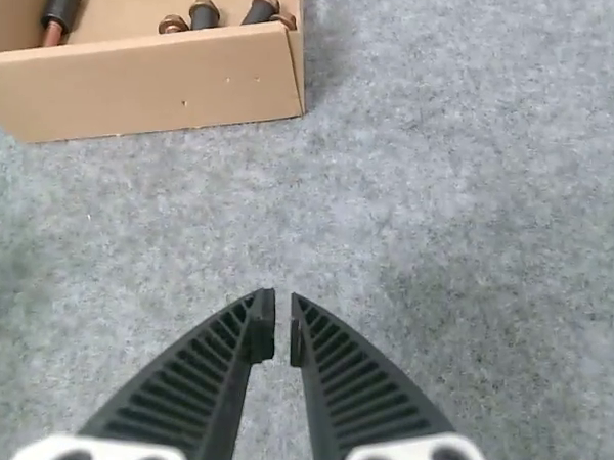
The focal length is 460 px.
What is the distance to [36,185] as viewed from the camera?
0.284 meters

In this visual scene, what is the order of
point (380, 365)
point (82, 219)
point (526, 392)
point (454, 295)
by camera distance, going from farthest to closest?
point (82, 219) → point (454, 295) → point (526, 392) → point (380, 365)

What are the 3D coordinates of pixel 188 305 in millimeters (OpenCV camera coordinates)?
(-61, 39, 239)

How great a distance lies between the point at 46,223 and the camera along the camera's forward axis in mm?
270

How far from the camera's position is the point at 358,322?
0.226 meters

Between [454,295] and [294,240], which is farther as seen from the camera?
[294,240]

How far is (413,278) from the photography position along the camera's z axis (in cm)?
23.2

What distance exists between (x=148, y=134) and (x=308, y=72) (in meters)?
0.110

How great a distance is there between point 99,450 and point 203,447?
1.6 cm

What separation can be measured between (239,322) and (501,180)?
188 mm

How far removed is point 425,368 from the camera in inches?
8.39

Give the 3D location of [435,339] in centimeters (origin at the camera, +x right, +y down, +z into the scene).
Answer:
(6.1, 5.2, 21.8)

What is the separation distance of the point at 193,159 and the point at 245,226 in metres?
0.058

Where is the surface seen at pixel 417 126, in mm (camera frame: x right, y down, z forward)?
(65, -61, 272)

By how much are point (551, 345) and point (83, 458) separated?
7.99 inches

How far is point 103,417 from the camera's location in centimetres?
8.2

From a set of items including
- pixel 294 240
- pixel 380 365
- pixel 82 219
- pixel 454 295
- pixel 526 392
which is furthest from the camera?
pixel 82 219

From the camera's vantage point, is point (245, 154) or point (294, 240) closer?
point (294, 240)

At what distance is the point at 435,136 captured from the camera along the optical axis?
0.268 meters

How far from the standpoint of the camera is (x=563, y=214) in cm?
23.8

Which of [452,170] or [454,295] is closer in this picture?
[454,295]

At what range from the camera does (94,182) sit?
280 mm

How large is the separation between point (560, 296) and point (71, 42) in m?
0.355
